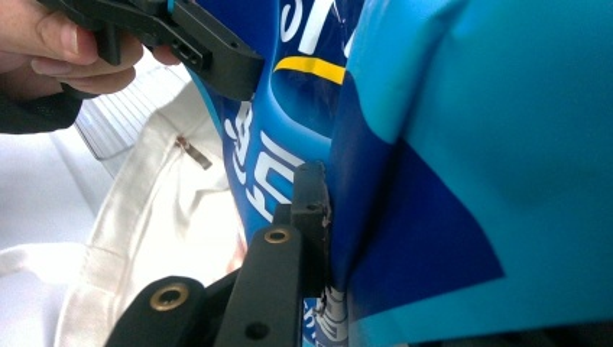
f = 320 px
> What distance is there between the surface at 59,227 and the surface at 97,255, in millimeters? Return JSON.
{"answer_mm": 169}
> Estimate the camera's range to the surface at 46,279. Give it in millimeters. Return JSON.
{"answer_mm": 186}
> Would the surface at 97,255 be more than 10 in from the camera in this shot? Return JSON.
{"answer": false}
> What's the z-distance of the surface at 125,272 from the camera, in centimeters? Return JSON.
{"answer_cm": 21.0}
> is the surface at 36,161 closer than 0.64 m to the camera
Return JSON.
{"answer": true}
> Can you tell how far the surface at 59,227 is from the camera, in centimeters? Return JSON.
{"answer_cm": 31.6}
